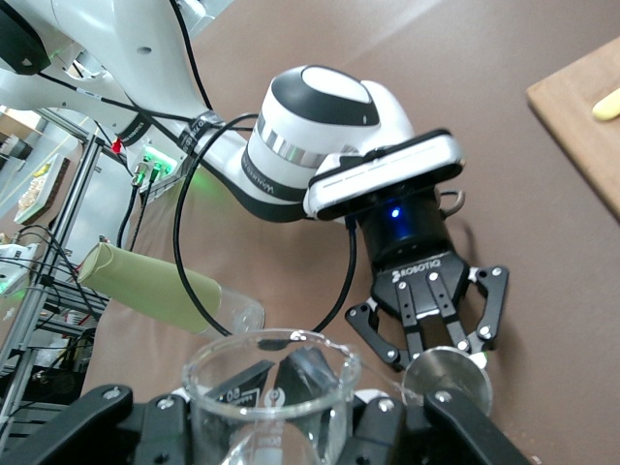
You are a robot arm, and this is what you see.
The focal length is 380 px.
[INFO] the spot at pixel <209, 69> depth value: 1132mm
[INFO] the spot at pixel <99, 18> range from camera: 343mm
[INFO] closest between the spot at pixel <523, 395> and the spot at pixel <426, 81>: The spot at pixel <523, 395>
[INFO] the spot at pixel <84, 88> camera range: 738mm
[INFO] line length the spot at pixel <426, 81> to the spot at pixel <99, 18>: 418mm
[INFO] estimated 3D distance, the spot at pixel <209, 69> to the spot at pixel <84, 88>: 469mm
